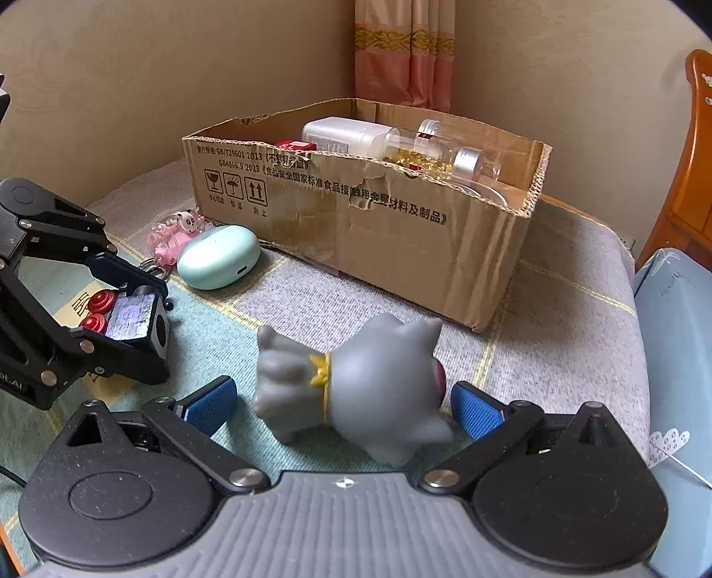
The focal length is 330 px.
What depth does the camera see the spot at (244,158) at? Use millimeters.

193 millimeters

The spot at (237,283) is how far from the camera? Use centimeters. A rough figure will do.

21 centimeters

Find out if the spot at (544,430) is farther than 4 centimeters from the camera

yes

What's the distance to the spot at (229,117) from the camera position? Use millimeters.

492 millimeters

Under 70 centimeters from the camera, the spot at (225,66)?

yes

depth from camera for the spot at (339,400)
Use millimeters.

112 millimeters

